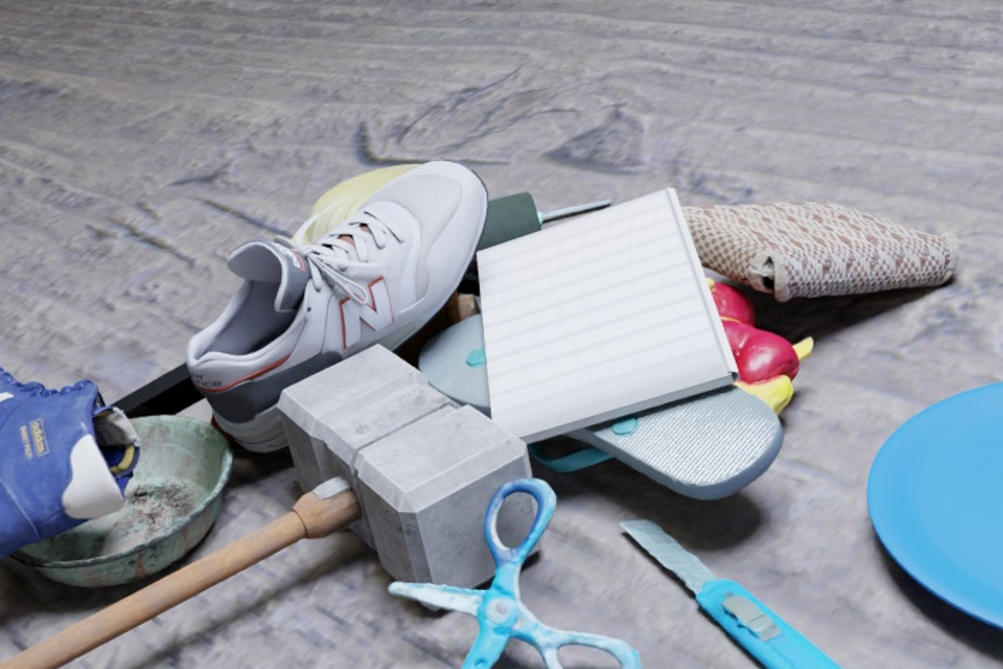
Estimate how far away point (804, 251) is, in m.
0.87
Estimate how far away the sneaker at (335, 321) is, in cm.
82.3
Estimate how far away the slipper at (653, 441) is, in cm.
79.7
